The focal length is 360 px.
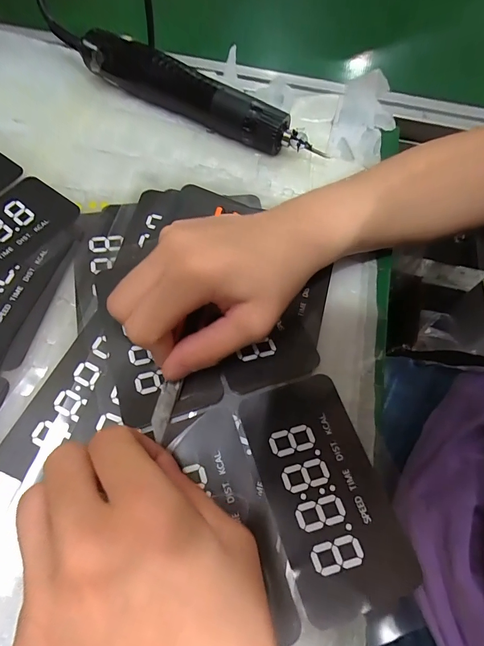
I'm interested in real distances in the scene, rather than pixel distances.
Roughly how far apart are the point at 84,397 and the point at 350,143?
11.75 inches

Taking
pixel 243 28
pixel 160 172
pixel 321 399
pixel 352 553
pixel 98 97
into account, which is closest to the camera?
pixel 352 553

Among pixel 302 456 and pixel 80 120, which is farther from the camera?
pixel 80 120

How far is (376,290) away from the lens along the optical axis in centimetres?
26.3

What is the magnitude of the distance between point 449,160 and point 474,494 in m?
0.265

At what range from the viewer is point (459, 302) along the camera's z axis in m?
0.966

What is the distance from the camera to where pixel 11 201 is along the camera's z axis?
26.3 centimetres

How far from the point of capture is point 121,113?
317mm

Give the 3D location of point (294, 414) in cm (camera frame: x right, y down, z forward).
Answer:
(3.0, 5.3, 20.8)

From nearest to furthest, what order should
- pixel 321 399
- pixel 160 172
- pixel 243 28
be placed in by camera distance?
pixel 321 399, pixel 160 172, pixel 243 28

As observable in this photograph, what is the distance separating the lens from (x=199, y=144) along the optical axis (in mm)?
310

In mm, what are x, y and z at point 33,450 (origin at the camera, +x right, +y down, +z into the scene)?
(-112, 68, 194)

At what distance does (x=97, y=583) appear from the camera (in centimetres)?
11.4

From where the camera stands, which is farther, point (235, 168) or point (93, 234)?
point (235, 168)

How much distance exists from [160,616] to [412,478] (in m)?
0.321

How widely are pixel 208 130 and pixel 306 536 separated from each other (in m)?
0.313

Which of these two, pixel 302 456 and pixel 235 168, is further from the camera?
pixel 235 168

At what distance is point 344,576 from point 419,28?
494 mm

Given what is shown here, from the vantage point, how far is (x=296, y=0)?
341 millimetres

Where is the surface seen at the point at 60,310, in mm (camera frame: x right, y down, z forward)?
(-118, -8, 234)

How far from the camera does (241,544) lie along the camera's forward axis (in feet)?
0.462

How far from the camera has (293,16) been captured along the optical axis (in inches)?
14.76
